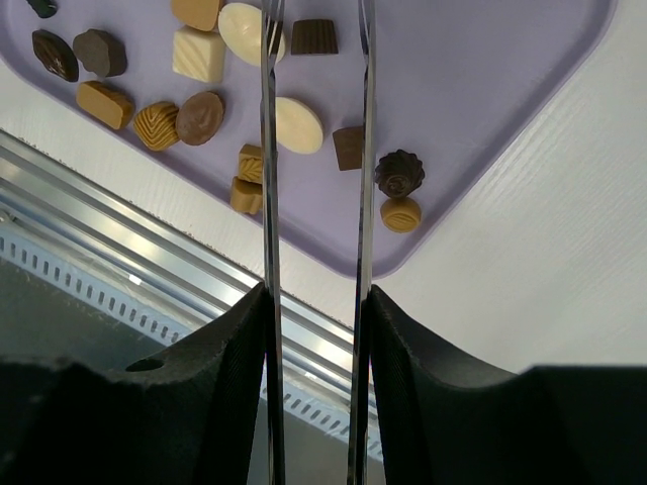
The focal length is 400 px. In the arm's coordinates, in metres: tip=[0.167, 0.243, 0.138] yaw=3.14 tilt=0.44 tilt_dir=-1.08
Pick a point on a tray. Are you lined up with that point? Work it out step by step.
Tray: pixel (468, 68)
Going straight down, the gripper lands at: (362, 183)
Error right in the picture ~ 0.054 m
Error up in the picture ~ 0.070 m
Picture right, in the arm's axes = (cos(yaw), sin(yaw)) = (cos(3.14), sin(3.14)) = (-1.000, 0.002)
Picture up, in the arm's axes = (-sin(yaw), cos(yaw)) = (-0.002, -1.000)
Move = error right * picture right + error up * picture up = 0.054 * (-1.000, 0.002) + 0.070 * (-0.002, -1.000) = (-0.054, -0.070) m
New position = tip + move = (0.167, 0.243) + (-0.054, -0.070) = (0.113, 0.173) m
Distance to move = sqrt((-0.054)**2 + (-0.070)**2) = 0.088 m
Lined up (within 0.02 m)? 0.088 >= 0.02, so no
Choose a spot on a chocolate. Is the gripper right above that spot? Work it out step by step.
Chocolate: pixel (398, 172)
Going straight down, the gripper lands at: (362, 183)
Error right in the picture ~ 0.023 m
Error up in the picture ~ 0.014 m
Picture right, in the arm's axes = (cos(yaw), sin(yaw)) = (cos(3.14), sin(3.14)) = (-1.000, 0.002)
Picture up, in the arm's axes = (-sin(yaw), cos(yaw)) = (-0.002, -1.000)
Move = error right * picture right + error up * picture up = 0.023 * (-1.000, 0.002) + 0.014 * (-0.002, -1.000) = (-0.023, -0.014) m
New position = tip + move = (0.167, 0.243) + (-0.023, -0.014) = (0.144, 0.229) m
Distance to move = sqrt((-0.023)**2 + (-0.014)**2) = 0.027 m
Lined up (within 0.02 m)? 0.027 >= 0.02, so no
